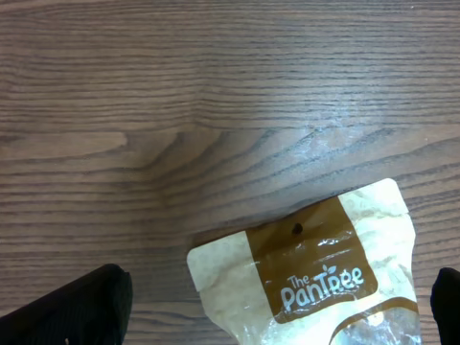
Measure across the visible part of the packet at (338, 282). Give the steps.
Real size ≈ 14.0 cm
Endpoints: (217, 324), (410, 258)
Size in the image = √((410 - 217)² + (324 - 258)²) = 204 px
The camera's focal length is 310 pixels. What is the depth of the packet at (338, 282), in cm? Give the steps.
Distance from the camera = focal length · real size / size in the image = 310 · 14.0 / 204 = 21.3 cm
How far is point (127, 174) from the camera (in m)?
0.216
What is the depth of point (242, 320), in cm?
20.1
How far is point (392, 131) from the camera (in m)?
0.220
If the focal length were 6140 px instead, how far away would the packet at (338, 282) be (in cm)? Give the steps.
Distance from the camera = focal length · real size / size in the image = 6140 · 14.0 / 204 = 421.4 cm
